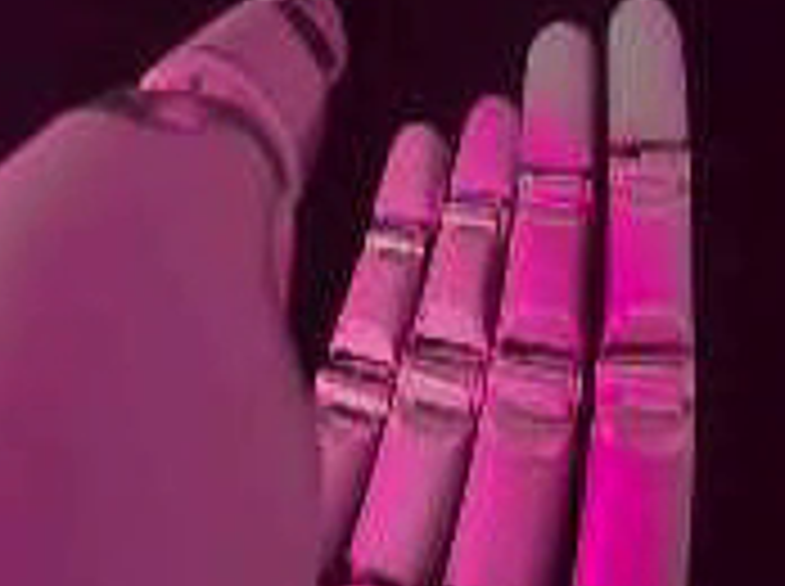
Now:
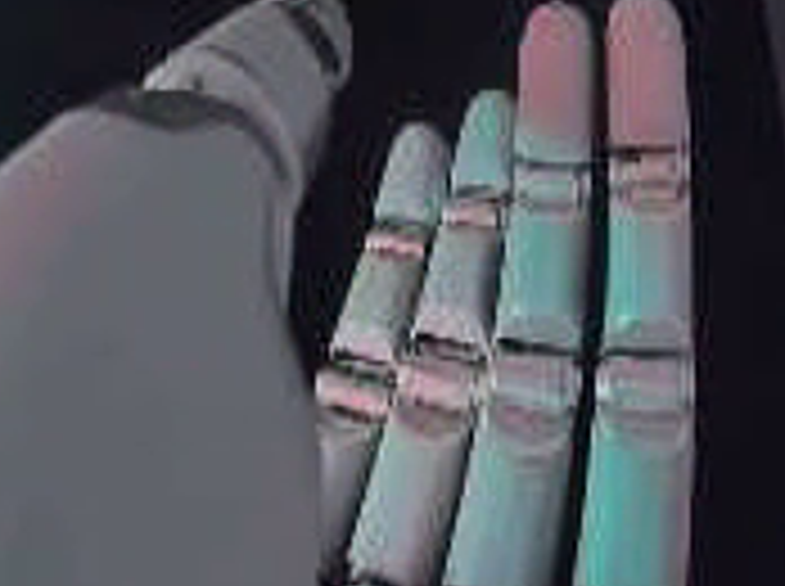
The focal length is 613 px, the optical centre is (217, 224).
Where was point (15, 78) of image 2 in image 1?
[53, 70]
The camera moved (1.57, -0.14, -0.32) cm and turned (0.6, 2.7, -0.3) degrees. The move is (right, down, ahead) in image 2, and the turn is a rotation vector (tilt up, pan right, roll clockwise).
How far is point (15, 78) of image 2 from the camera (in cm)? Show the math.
Same point in image 1: (53, 70)
Lens distortion: too large to triangulate
Depth ≈ 86.5 cm
